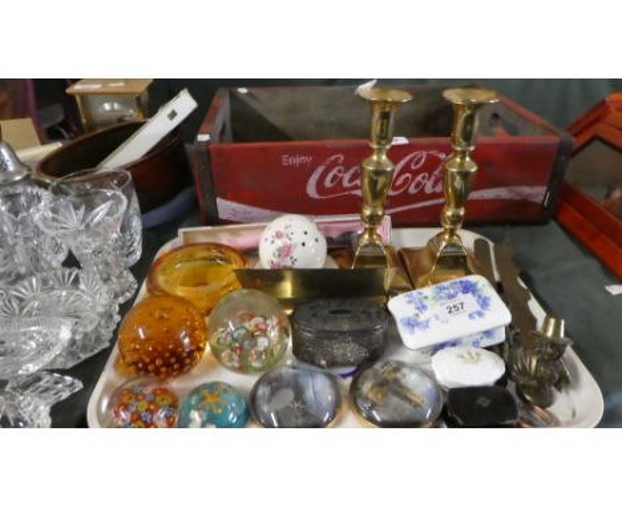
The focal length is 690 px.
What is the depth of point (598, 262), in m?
0.789
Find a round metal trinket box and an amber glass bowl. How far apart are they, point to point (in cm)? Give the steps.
Round metal trinket box: at (339, 331), depth ≈ 61.6 cm
Amber glass bowl: at (197, 274), depth ≈ 71.4 cm
Offset in the image plane ≈ 15.1 cm
Depth offset = 71.4 − 61.6 = 9.8 cm
Distance = √(offset in the image plane² + depth offset²) = √(15.1² + 9.8²) = 18.0 cm
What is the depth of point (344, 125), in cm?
97.3
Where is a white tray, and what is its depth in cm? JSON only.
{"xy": [565, 403], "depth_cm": 60.6}
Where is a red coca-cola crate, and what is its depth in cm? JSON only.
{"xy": [332, 148], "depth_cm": 77.3}
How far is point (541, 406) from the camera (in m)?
0.599
